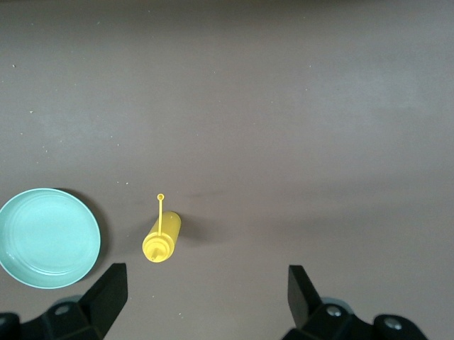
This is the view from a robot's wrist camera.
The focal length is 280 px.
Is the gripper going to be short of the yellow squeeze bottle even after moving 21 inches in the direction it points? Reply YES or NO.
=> NO
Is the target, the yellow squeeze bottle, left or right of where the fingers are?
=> left
